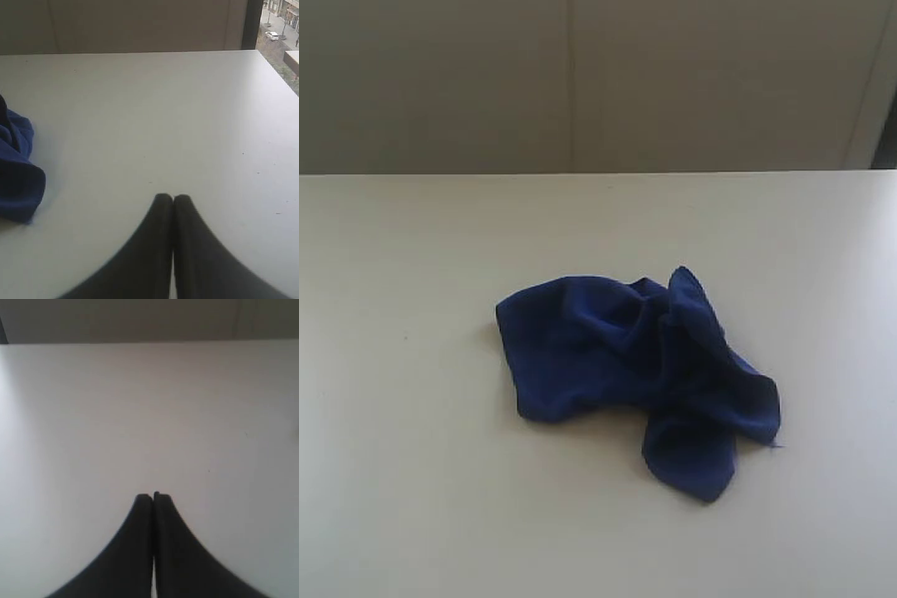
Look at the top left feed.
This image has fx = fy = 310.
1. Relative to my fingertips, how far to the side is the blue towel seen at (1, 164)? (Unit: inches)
left: 6.8 inches
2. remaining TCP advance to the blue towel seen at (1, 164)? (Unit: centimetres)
roughly 19.1 centimetres
